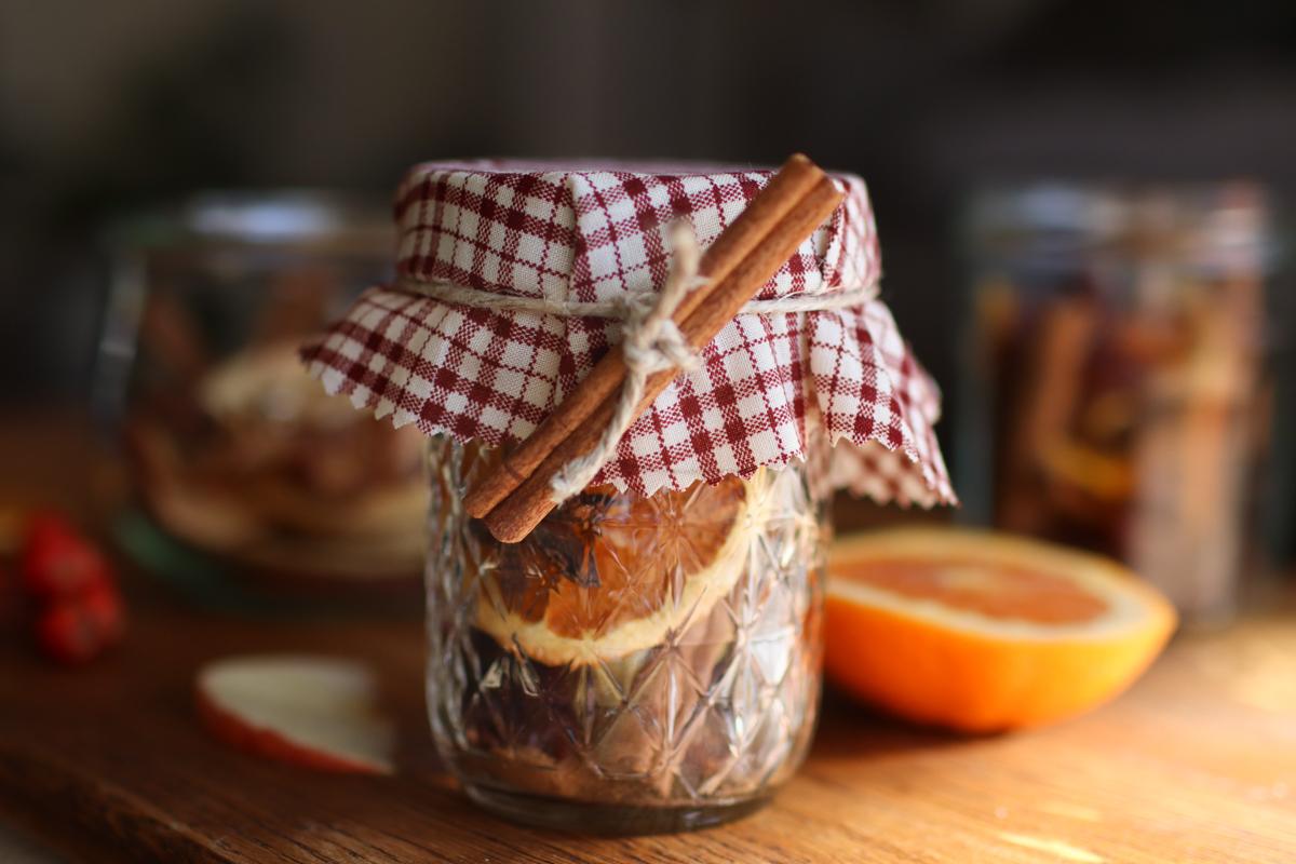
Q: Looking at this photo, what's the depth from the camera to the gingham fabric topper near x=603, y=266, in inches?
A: 13.3 inches
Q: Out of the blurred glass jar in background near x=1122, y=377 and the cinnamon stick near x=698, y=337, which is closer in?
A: The cinnamon stick
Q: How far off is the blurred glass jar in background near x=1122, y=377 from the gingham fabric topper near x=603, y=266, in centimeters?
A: 20.7 centimeters
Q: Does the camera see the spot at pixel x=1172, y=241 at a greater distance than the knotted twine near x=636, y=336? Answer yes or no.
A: Yes
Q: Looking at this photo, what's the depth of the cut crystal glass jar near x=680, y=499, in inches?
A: 14.0 inches
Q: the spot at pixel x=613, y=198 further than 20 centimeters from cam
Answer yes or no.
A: Yes
